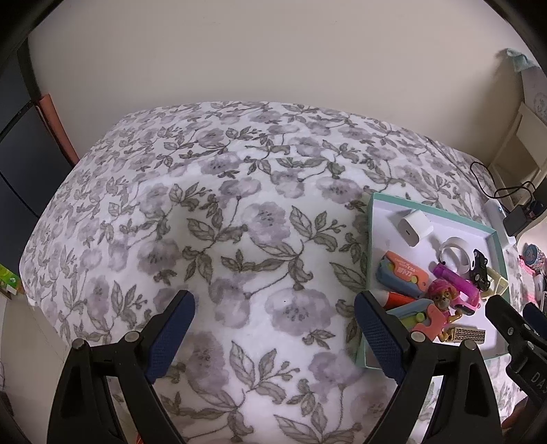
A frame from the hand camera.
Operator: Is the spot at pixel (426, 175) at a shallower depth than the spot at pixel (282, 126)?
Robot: Yes.
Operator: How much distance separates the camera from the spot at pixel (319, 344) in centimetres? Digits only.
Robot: 19.9
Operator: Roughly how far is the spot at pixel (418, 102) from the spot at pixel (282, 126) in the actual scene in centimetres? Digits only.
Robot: 38.0
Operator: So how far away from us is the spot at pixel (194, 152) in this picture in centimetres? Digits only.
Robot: 39.7
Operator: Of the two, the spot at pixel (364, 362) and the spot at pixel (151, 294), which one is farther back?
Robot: spot at pixel (151, 294)
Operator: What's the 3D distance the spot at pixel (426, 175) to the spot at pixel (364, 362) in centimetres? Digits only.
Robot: 36.2
